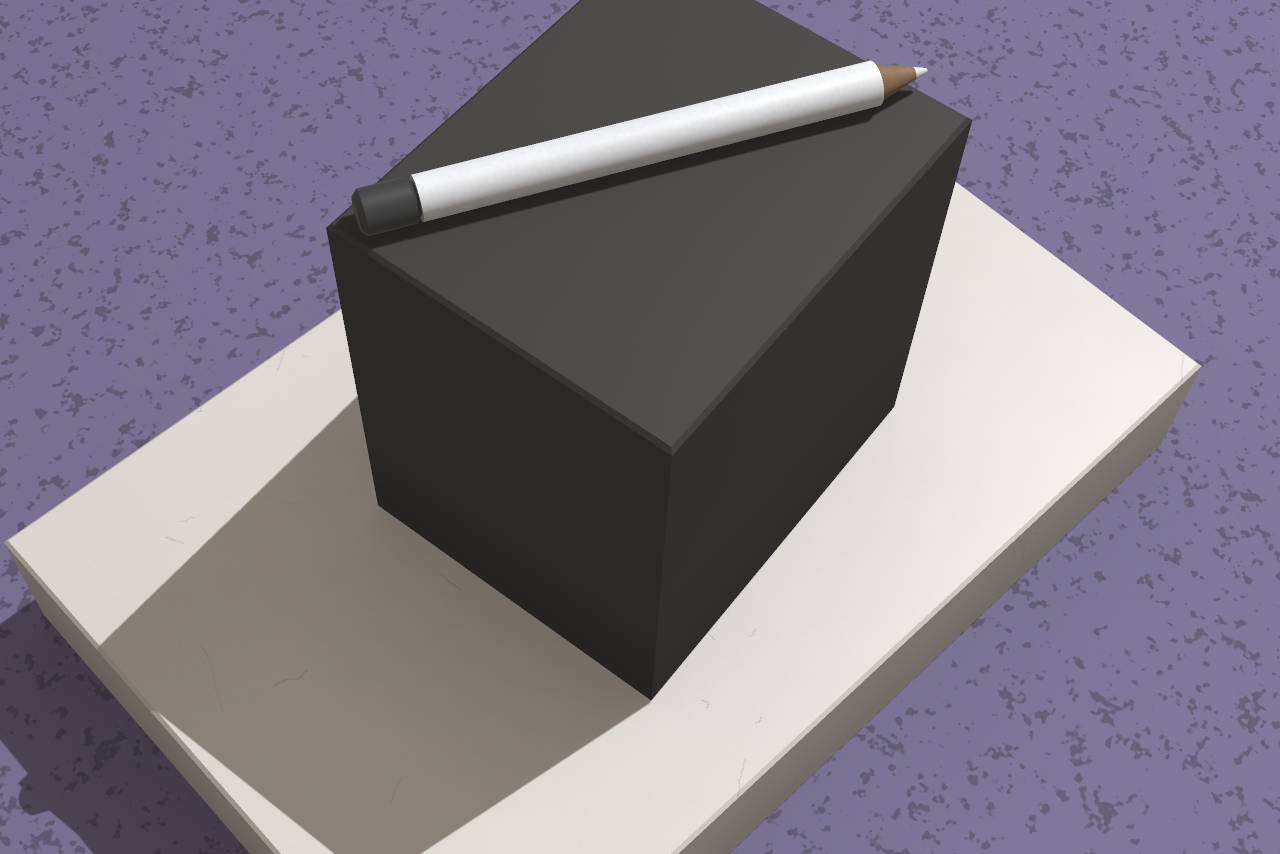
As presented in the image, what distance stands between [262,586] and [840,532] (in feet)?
0.38

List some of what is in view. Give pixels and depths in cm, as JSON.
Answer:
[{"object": "box", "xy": [644, 325], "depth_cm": 27.9}]

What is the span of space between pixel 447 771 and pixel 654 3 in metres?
0.15

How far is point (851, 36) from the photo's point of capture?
48.8 cm

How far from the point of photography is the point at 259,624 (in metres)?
0.35

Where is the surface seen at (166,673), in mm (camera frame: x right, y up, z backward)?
(-91, -47, -344)

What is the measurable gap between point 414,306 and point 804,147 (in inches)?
2.78

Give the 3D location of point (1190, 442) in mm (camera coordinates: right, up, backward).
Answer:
(129, -4, -420)

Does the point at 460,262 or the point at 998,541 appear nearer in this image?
the point at 460,262

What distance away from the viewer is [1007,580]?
0.39 metres

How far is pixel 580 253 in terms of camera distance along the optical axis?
28.7 cm

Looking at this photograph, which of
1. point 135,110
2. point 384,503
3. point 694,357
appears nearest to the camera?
point 694,357

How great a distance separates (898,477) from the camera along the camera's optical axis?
14.67 inches

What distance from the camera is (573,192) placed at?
29.3 cm

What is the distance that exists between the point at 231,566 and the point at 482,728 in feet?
0.20

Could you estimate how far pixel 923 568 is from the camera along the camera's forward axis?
36.1cm

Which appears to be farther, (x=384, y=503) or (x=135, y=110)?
(x=135, y=110)

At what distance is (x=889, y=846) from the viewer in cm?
36.5
